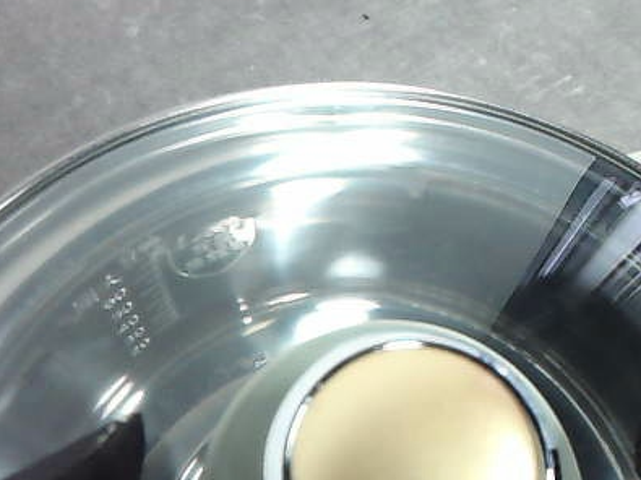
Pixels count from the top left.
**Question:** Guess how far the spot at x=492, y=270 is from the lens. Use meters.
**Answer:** ~0.23 meters

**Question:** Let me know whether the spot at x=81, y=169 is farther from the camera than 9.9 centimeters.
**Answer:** yes

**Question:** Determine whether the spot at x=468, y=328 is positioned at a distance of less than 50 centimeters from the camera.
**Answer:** yes

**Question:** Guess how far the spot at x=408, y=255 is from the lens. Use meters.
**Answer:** ~0.23 meters

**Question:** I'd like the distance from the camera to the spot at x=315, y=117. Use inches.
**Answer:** ~8 inches

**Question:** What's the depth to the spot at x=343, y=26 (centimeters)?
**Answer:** ~42 centimeters

